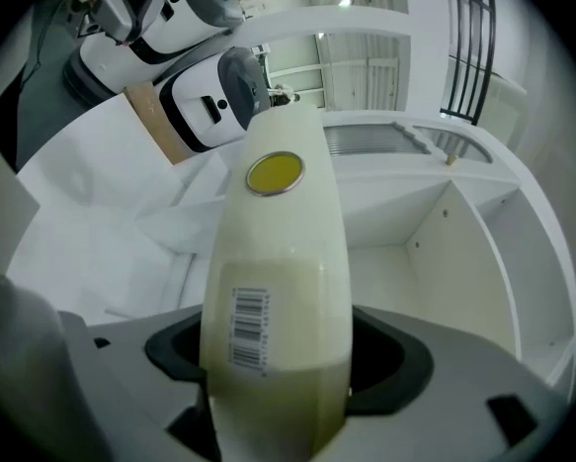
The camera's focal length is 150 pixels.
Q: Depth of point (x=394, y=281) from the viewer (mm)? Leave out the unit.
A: 323
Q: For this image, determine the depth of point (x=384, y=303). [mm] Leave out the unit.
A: 302
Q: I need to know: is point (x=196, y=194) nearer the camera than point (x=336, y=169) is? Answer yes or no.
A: no
